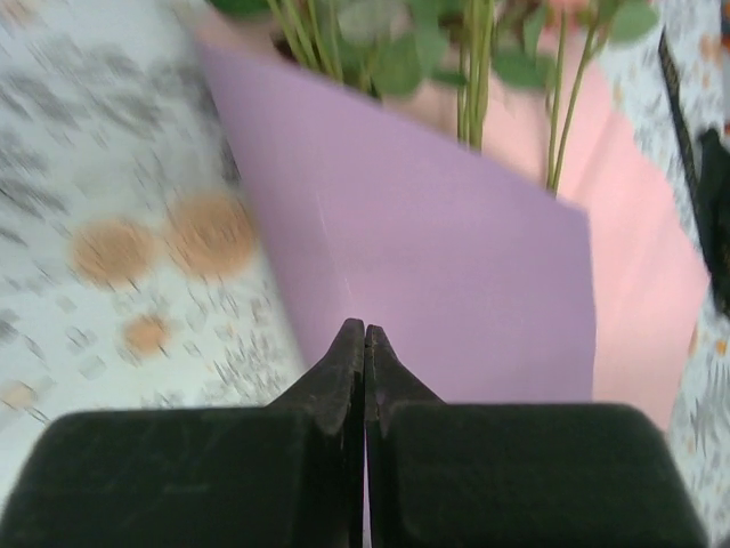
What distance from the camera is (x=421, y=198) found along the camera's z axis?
0.22 metres

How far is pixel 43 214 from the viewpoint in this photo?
0.569 feet

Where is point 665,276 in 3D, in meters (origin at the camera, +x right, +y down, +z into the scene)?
(0.312, 0.002, 0.453)

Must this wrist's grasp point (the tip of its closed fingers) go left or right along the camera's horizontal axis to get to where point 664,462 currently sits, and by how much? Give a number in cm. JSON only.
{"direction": "right", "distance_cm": 2.0}

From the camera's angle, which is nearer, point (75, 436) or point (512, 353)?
point (75, 436)

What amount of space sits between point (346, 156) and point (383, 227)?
0.04 metres

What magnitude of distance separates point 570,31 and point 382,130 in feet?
0.75

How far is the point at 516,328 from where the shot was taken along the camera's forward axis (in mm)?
263

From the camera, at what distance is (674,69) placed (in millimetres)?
468

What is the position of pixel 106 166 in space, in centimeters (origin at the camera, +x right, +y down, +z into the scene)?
(-10.6, -4.5, 18.5)

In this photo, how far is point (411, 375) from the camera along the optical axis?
0.10m

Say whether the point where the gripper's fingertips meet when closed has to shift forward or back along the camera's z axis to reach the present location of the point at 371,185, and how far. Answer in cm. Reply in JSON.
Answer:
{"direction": "forward", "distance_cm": 5.8}

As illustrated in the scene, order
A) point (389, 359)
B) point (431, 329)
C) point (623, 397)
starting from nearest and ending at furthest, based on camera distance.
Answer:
point (389, 359)
point (431, 329)
point (623, 397)

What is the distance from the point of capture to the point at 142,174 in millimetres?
193

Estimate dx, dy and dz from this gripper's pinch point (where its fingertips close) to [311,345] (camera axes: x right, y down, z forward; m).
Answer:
(-0.026, 0.018, 0.083)

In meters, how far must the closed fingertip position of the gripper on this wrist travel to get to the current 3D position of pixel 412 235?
0.09

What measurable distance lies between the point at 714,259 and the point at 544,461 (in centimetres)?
60.9

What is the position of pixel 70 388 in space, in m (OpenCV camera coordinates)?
(-0.117, 0.046, 0.178)

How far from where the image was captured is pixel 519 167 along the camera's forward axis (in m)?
0.33

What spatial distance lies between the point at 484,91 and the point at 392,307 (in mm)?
136

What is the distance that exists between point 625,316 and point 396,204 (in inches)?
12.10

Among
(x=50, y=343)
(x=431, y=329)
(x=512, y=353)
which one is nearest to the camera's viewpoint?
(x=50, y=343)

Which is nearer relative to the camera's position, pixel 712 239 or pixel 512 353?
pixel 512 353

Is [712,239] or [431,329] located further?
[712,239]

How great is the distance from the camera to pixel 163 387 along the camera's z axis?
7.74 inches

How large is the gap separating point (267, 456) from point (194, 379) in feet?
0.62

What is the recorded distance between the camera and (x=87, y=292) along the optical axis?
181mm
